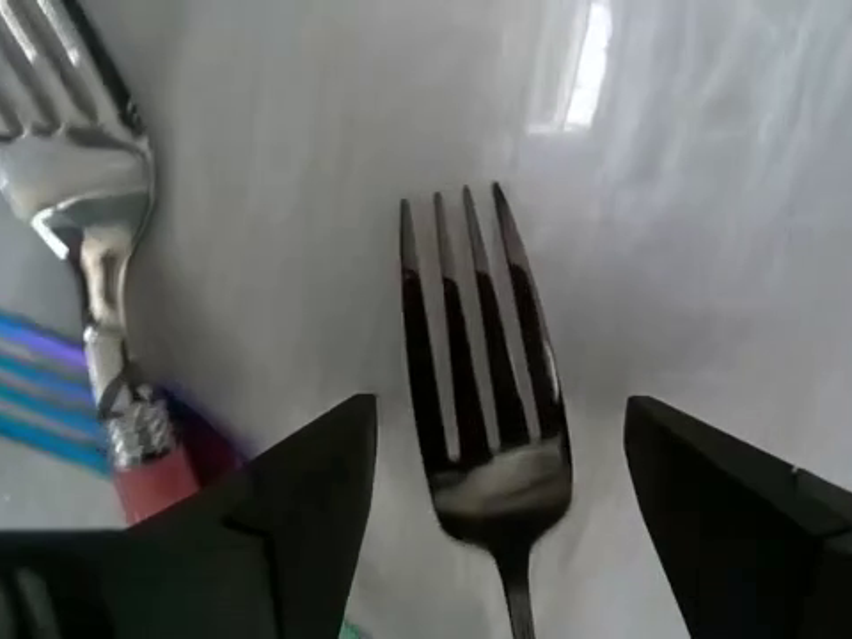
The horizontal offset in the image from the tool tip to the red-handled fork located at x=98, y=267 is 73 millimeters left.
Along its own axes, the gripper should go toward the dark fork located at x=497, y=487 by 3 millimeters left and 4 millimeters down.
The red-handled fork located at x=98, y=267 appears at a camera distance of 102 millimeters.
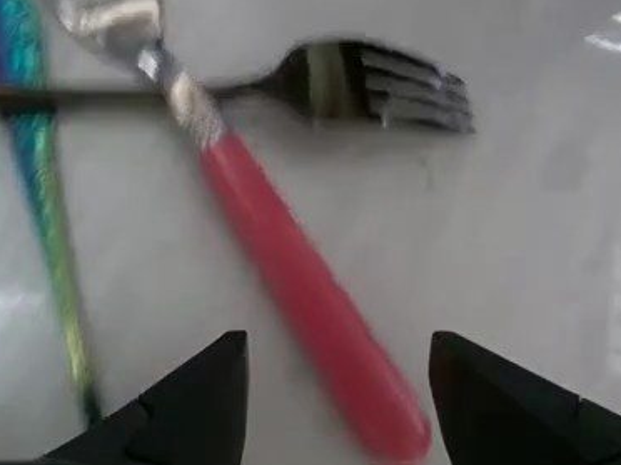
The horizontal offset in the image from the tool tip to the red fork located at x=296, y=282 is 9 millimeters left.
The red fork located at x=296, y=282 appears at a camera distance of 146 millimeters.
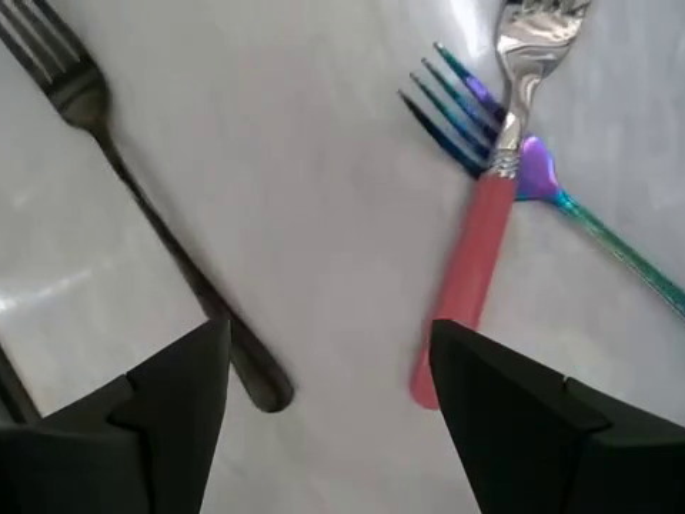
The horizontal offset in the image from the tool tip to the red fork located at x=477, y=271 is 60 millimeters right.
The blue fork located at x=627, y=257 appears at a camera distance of 174 millimeters.
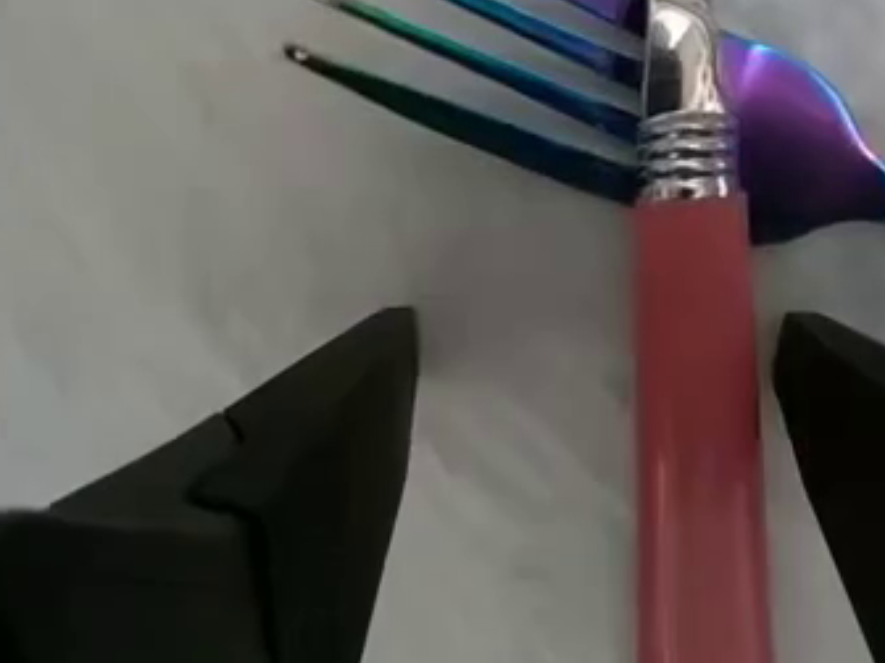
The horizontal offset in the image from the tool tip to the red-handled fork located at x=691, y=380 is 9 millimeters right.
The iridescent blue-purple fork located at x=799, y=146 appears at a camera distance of 103 millimeters.
